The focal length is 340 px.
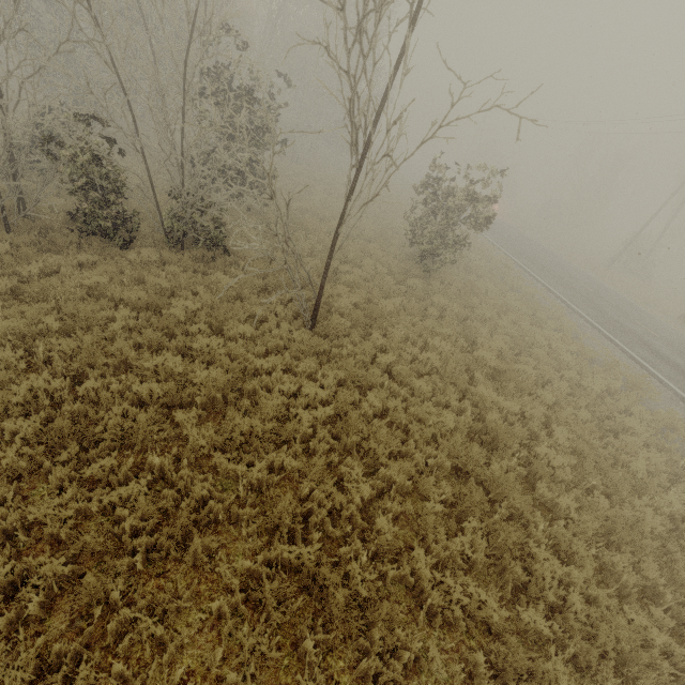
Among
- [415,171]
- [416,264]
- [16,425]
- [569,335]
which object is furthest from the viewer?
[415,171]

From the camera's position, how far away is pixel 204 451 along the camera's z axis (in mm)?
5602

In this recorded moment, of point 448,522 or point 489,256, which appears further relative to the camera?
point 489,256

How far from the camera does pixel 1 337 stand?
20.7 ft

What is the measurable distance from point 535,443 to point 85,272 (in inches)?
462

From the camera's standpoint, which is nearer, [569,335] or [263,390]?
[263,390]

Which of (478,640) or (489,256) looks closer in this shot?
(478,640)

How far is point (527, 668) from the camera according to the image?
414cm

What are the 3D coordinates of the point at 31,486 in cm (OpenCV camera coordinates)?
(-432, 200, 475)

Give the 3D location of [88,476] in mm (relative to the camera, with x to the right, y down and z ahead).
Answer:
(-3630, 1918, 4891)

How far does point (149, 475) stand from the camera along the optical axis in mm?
4855

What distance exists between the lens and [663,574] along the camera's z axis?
6004mm

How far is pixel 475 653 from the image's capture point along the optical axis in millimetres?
4562

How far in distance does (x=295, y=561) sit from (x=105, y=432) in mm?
3543

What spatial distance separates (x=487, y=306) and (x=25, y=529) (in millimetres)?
13634

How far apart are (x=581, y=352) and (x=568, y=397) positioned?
13.6 ft

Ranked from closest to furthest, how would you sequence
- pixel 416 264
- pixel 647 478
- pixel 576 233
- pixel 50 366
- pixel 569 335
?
pixel 50 366, pixel 647 478, pixel 569 335, pixel 416 264, pixel 576 233

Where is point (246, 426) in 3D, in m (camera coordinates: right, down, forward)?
(-1.62, 1.42, 5.81)

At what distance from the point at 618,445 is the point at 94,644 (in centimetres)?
1084

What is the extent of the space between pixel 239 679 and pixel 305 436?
3.49 metres

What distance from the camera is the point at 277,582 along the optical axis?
4168 millimetres

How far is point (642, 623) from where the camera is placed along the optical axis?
493 cm

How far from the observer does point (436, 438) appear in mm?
7660
